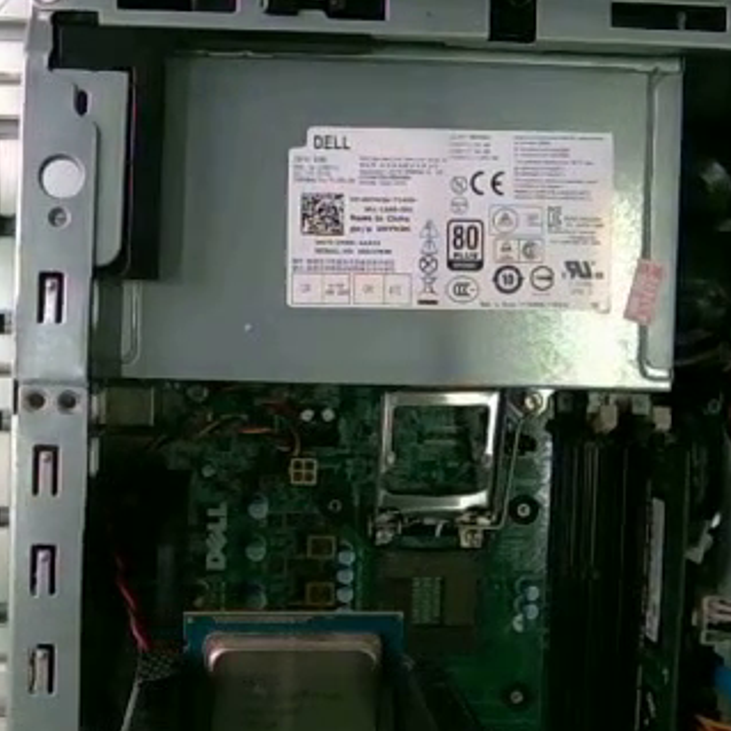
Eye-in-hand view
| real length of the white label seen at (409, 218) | 8cm |
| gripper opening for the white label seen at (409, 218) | 4cm |
